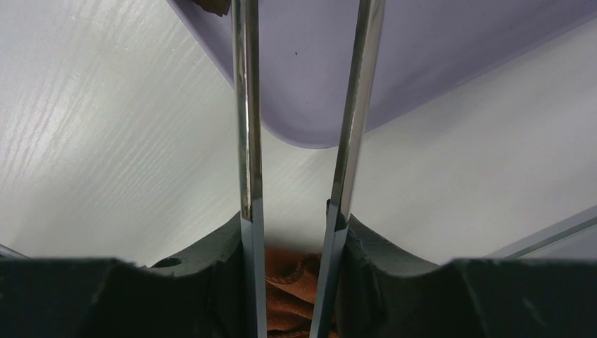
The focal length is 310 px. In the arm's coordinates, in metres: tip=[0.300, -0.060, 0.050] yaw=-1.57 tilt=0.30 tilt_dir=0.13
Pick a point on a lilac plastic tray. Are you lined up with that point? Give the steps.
Lilac plastic tray: at (448, 38)
Where the gripper would land: (297, 158)
Gap right in the picture ≈ 0.070 m
Gap up in the picture ≈ 0.070 m
Picture right, in the arm's axes = (cos(yaw), sin(yaw)) = (cos(-1.57), sin(-1.57)) = (0.001, -1.000)
Picture up, in the arm's axes = (-sin(yaw), cos(yaw)) = (1.000, 0.001)
Move = gap right * picture right + gap up * picture up = 0.070 * (0.001, -1.000) + 0.070 * (1.000, 0.001) = (0.070, -0.070) m
Goal = tip + move = (0.300, -0.060) + (0.070, -0.070) = (0.370, -0.130) m
Length of the move = sqrt(0.070^2 + (-0.070)^2) = 0.099 m
Lined up (within 0.02 m)? 0.099 >= 0.02, so no
